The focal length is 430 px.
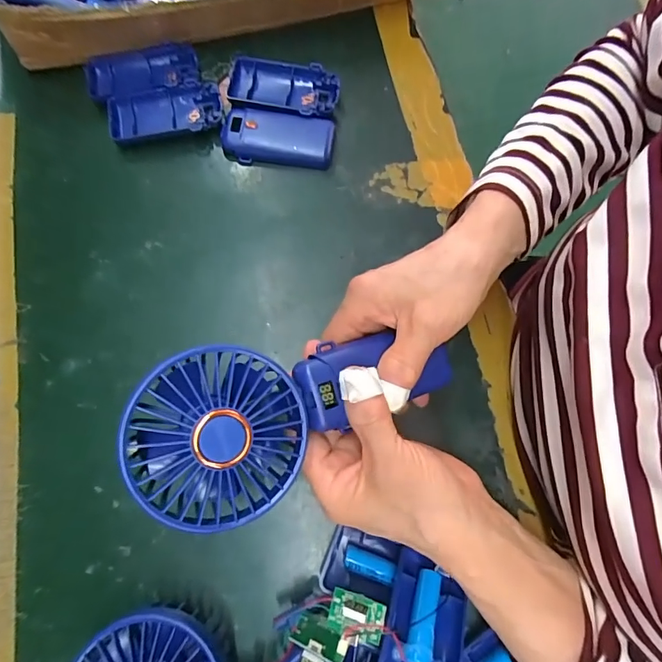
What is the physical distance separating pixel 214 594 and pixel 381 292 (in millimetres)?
224

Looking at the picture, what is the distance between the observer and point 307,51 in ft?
1.32

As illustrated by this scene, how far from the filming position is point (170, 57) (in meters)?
0.39

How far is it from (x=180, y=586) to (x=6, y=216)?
1.035ft

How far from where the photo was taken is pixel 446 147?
37.3cm

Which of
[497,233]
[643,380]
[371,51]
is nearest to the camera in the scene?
[643,380]

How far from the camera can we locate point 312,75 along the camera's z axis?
38.2cm

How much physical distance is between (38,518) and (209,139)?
313mm

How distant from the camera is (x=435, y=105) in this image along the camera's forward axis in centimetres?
38.5

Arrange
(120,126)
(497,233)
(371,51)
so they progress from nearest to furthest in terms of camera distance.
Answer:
(497,233) → (120,126) → (371,51)

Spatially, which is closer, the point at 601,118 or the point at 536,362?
the point at 601,118

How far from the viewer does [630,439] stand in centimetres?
19.6

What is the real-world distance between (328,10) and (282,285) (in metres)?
0.28

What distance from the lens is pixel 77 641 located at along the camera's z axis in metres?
0.27

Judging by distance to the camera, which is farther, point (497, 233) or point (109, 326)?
point (109, 326)

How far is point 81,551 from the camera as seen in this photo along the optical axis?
0.940 ft

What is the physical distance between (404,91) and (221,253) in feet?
0.73

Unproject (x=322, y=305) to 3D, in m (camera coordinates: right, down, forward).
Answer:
(-0.006, -0.019, 0.333)

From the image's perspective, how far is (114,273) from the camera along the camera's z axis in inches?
13.47

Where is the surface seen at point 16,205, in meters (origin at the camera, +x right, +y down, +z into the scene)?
(-0.258, -0.103, 0.355)

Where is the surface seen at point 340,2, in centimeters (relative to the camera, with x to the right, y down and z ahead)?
(0.9, -30.6, 40.2)

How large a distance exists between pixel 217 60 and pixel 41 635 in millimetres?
464

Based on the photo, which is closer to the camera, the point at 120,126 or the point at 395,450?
the point at 395,450
